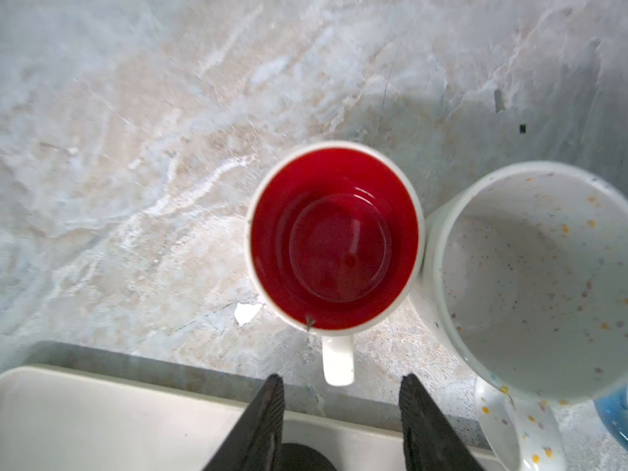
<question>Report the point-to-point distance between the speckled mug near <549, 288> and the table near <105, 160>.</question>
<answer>0.330m.</answer>
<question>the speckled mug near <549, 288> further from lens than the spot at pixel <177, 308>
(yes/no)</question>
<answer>No.</answer>
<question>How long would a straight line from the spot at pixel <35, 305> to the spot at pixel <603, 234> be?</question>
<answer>0.364m.</answer>
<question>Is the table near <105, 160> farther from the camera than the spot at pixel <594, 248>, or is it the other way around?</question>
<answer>The table near <105, 160>.</answer>
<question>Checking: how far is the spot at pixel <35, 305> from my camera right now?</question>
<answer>0.234m.</answer>
